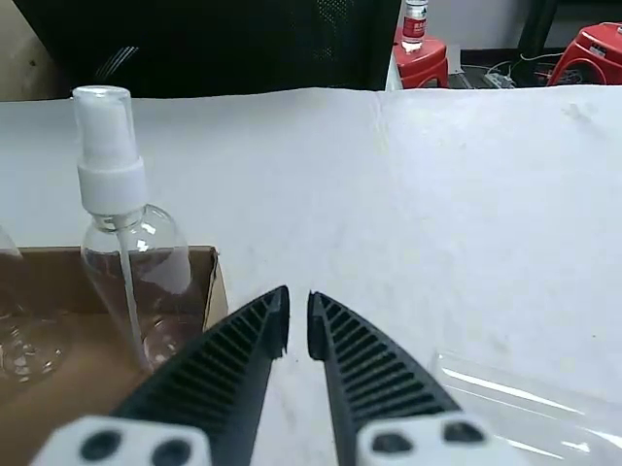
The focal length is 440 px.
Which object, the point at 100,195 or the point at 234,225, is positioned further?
the point at 234,225

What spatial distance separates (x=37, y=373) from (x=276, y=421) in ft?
0.427

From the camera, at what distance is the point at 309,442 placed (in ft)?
0.691

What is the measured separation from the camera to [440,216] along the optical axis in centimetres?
32.2

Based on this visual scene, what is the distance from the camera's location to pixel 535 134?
404mm

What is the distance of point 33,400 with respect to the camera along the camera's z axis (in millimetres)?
222

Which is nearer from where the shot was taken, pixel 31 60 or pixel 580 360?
pixel 580 360

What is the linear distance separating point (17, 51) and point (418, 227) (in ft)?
2.683

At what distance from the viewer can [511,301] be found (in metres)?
0.268

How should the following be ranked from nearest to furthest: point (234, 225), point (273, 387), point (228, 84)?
point (273, 387) < point (234, 225) < point (228, 84)

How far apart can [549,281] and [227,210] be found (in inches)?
8.82

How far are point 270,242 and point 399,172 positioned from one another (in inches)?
5.07

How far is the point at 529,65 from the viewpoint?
5.631ft

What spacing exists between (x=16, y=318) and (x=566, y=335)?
1.042 ft

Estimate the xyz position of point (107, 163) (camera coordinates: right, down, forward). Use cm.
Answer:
(-7.2, -2.4, 14.9)

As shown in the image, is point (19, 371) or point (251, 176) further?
point (251, 176)

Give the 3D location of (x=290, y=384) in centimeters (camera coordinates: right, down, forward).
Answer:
(-1.5, 8.0, 23.1)

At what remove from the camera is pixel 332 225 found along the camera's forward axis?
313 millimetres

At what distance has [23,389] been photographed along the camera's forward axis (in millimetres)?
226

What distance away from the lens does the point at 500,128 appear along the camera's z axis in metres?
0.410

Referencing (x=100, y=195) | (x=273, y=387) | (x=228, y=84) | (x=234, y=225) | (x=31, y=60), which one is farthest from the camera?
(x=31, y=60)

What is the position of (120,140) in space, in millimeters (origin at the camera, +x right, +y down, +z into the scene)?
(-67, -32, 149)

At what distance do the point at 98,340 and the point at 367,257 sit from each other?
6.64 inches
